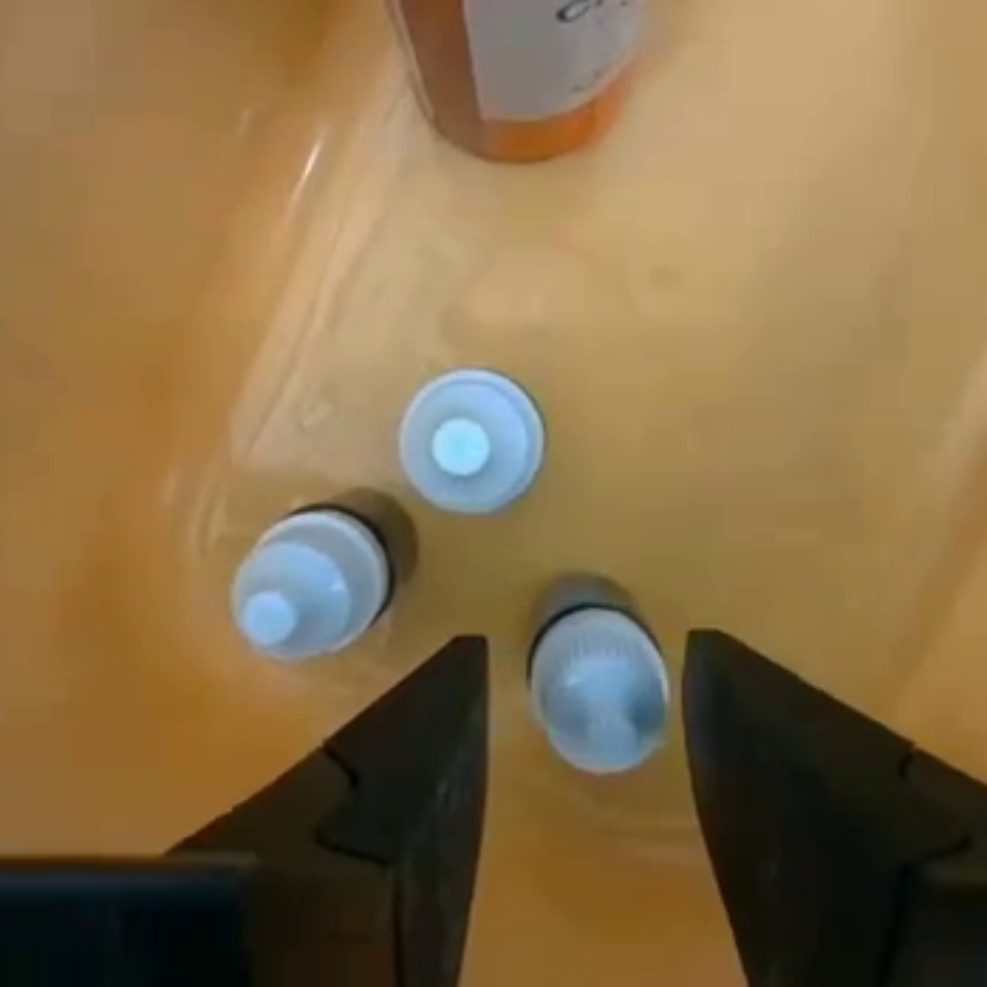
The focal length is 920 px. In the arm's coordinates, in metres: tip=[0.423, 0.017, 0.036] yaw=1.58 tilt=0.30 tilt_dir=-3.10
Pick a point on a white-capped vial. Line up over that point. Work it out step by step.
White-capped vial: pixel (595, 680)
Going straight down, the gripper lands at: (596, 677)
Gap right in the picture ≈ 0.000 m
Gap up in the picture ≈ 0.001 m
Picture right, in the arm's axes = (cos(yaw), sin(yaw)) = (cos(1.58), sin(1.58)) = (-0.009, 1.000)
Picture up, in the arm's axes = (-sin(yaw), cos(yaw)) = (-1.000, -0.009)
Move = gap right × picture right + gap up × picture up = 0.000 × (-0.009, 1.000) + 0.001 × (-1.000, -0.009) = (-0.001, 0.000) m
Goal = tip + move = (0.423, 0.017) + (-0.001, 0.000) = (0.422, 0.017) m
Distance to move = √((-0.001)² + 0.000²) = 0.001 m
Lined up before moving (within 0.02 m)? 0.001 < 0.02, so yes
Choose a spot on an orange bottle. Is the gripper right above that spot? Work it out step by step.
Orange bottle: pixel (518, 69)
Going straight down, the gripper lands at: (596, 677)
Gap right in the picture ≈ -0.009 m
Gap up in the picture ≈ 0.070 m
Picture right, in the arm's axes = (cos(yaw), sin(yaw)) = (cos(1.58), sin(1.58)) = (-0.009, 1.000)
Picture up, in the arm's axes = (-sin(yaw), cos(yaw)) = (-1.000, -0.009)
Move = gap right × picture right + gap up × picture up = -0.009 × (-0.009, 1.000) + 0.070 × (-1.000, -0.009) = (-0.070, -0.010) m
Goal = tip + move = (0.423, 0.017) + (-0.070, -0.010) = (0.353, 0.007) m
Distance to move = √((-0.070)² + (-0.010)²) = 0.071 m
Lined up (within 0.02 m)? 0.071 ≥ 0.02, so no
